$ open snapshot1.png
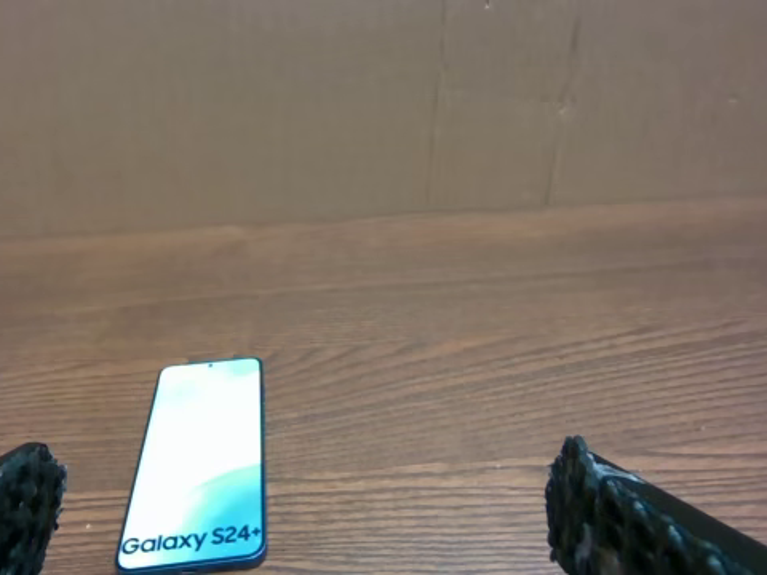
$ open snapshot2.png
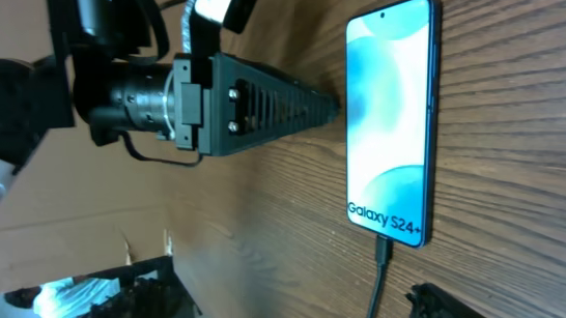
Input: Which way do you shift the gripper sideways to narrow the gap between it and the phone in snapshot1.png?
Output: left
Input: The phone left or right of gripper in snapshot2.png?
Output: right
